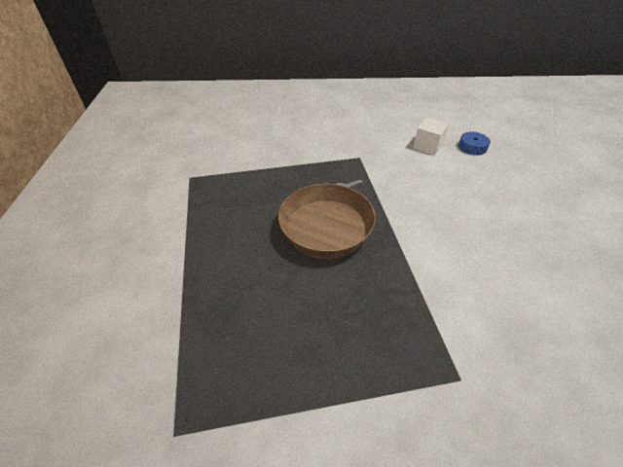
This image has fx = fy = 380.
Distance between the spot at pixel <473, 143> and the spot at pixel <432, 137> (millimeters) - 67 millimetres
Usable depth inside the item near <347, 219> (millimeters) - 22 millimetres
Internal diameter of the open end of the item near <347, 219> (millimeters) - 114 millimetres
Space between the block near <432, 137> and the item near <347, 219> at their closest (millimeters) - 170 millimetres
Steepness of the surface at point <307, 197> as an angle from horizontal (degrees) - 68°
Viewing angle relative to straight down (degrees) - 43°
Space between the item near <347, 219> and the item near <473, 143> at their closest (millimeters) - 217 millimetres
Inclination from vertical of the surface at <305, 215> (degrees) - 90°
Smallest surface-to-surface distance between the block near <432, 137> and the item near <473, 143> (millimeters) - 23 millimetres
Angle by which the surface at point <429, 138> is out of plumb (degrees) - 0°
